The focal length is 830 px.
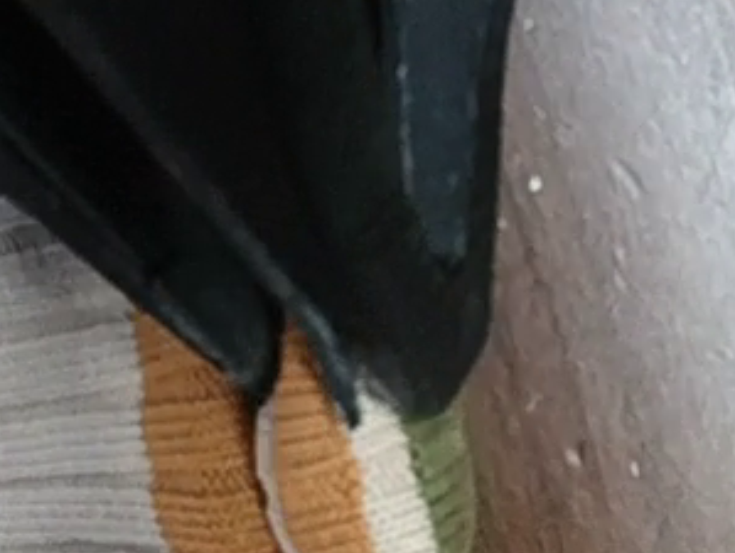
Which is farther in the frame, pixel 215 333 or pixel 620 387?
pixel 620 387

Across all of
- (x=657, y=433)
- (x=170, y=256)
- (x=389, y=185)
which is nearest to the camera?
(x=389, y=185)

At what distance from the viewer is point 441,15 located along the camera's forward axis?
7.1 centimetres

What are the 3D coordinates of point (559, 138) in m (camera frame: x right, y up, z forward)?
(0.025, 0.018, 0.104)

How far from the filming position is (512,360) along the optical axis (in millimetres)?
106

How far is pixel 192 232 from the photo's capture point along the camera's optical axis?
0.267 ft

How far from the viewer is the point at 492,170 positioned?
82 mm

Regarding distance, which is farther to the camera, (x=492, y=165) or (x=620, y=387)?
(x=620, y=387)

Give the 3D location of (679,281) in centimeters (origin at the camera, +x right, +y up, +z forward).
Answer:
(4.1, -0.1, 10.3)

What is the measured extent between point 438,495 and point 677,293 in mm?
43

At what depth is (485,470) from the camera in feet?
0.350

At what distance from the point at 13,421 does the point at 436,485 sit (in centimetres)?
6.3

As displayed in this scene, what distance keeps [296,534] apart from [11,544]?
52mm

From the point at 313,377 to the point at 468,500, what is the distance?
0.024 m

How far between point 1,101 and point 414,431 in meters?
0.050

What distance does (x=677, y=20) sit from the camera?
0.332 ft

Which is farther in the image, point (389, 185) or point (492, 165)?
point (492, 165)

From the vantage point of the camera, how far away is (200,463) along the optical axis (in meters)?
0.100

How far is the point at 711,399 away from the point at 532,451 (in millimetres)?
25

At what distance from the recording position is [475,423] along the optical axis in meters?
0.107

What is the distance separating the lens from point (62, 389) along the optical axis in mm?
108

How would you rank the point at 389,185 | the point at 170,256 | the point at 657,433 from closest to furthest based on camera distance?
1. the point at 389,185
2. the point at 170,256
3. the point at 657,433

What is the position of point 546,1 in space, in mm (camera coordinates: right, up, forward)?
(24, 36, 103)
